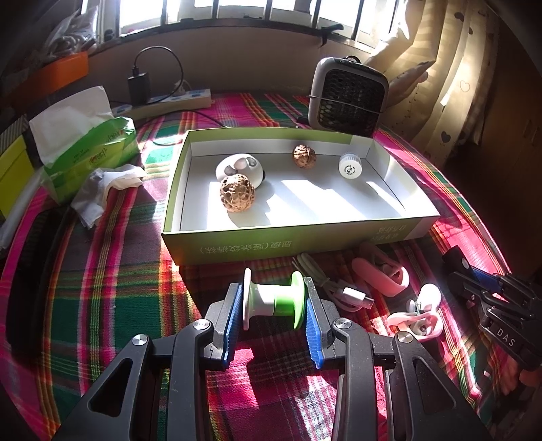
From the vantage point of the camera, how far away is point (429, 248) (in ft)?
0.574

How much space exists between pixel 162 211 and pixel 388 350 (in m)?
0.186

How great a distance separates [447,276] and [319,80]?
298 mm

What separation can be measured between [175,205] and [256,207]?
0.068m

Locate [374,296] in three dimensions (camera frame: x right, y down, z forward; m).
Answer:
(0.079, 0.049, 0.138)

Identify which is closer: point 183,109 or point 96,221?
point 96,221

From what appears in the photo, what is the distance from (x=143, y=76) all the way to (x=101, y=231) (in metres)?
0.332

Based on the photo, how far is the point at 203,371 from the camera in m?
0.057

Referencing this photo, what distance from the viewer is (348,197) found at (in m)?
0.204

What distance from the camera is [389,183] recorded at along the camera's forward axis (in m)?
0.225

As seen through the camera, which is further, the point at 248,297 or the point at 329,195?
the point at 329,195

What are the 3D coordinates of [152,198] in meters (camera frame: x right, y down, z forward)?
(-0.112, -0.031, 0.175)

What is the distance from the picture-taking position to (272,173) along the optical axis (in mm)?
212

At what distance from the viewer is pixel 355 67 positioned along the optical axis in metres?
0.209

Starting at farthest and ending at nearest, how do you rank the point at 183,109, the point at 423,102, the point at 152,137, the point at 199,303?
the point at 423,102 > the point at 183,109 > the point at 152,137 > the point at 199,303

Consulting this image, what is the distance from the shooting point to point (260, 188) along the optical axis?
19.5 cm

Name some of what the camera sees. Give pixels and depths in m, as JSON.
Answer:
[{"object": "shallow box", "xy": [288, 237], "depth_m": 0.129}, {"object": "green-and-white spool", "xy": [274, 300], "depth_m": 0.101}, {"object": "plaid cloth", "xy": [102, 288], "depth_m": 0.113}]

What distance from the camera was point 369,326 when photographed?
122 millimetres
